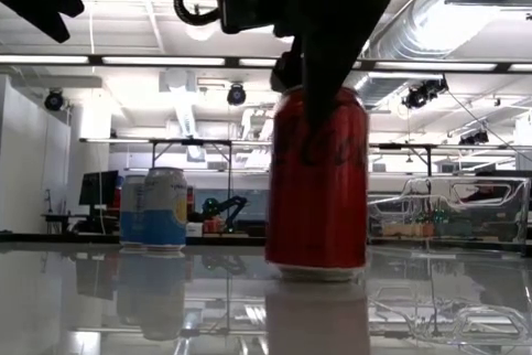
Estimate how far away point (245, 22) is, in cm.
29.0
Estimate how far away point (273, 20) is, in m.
0.293
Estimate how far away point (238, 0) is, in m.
0.264
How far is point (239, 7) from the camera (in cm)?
27.1
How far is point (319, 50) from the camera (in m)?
0.222
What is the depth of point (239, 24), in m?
0.292
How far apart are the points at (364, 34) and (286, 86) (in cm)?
9.2
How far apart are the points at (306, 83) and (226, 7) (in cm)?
10.4
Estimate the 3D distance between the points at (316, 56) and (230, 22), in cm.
9.8
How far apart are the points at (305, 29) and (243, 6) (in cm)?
7.1
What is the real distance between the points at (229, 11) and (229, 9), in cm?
0.2
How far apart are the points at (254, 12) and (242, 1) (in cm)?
1.8
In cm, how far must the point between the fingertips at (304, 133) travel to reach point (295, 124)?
3.4
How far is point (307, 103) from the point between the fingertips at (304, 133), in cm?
3.5
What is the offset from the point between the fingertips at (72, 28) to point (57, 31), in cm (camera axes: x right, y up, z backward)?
-2.3, 0.9, -2.6
